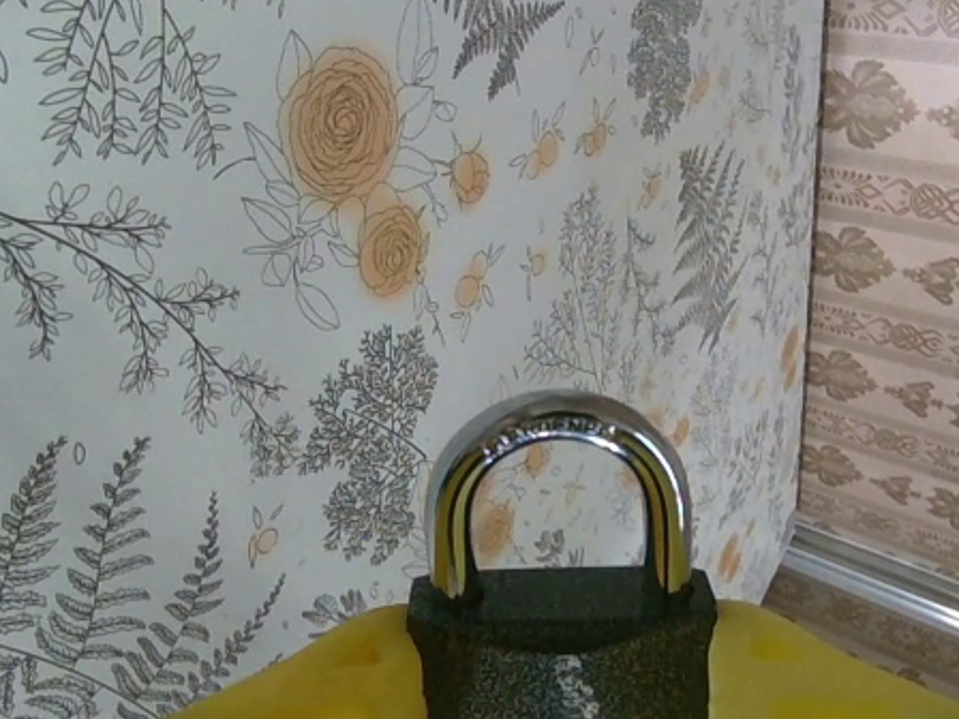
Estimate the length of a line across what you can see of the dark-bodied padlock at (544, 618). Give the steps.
True span ≈ 3.2 cm
Edges: (407, 618), (716, 618)
Span in the image = 716 - 407 = 309 px
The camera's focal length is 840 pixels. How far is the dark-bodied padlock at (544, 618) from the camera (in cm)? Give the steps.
Distance = focal length * true span / span in the image = 840 * 3.2 / 309 = 8.7 cm
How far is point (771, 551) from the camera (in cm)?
85.9
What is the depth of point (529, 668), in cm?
8.4
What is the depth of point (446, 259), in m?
0.269
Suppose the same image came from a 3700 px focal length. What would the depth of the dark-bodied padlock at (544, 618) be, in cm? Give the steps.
Distance = focal length * true span / span in the image = 3700 * 3.2 / 309 = 38.3 cm
